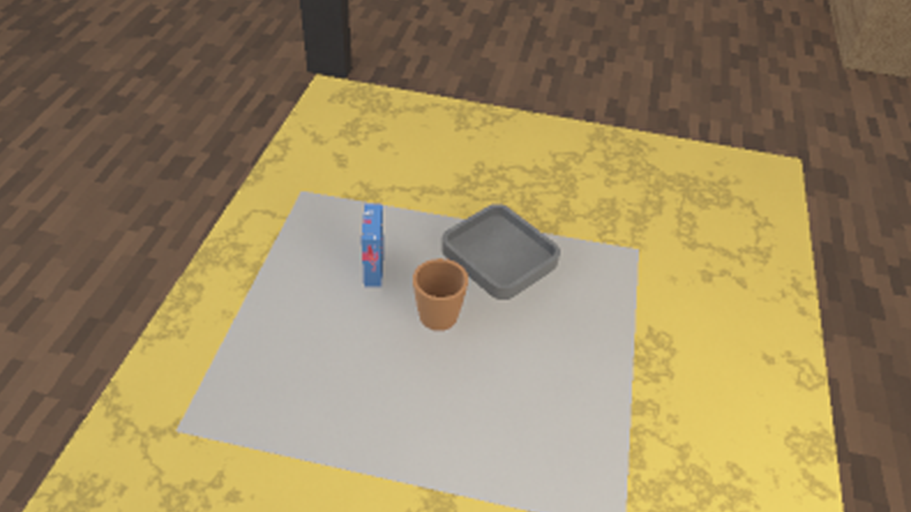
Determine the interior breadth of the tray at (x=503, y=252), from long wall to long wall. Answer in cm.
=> 7.2
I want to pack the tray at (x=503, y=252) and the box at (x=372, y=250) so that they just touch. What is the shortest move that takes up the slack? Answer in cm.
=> 5.4
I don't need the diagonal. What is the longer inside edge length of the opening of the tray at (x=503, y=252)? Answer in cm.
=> 8.1
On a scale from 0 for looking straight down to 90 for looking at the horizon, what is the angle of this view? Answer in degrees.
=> 44
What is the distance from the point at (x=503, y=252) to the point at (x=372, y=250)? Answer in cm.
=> 13.3
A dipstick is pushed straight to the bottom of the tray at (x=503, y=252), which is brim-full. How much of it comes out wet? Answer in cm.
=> 1.1
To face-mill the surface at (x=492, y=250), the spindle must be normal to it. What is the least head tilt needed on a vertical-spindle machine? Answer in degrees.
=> 0
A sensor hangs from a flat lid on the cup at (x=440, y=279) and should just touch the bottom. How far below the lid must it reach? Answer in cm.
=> 4.1
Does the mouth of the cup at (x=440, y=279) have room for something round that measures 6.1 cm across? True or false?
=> False.
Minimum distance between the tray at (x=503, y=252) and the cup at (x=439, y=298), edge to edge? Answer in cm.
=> 3.2
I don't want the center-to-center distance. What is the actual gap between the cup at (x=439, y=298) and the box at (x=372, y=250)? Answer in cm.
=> 3.7
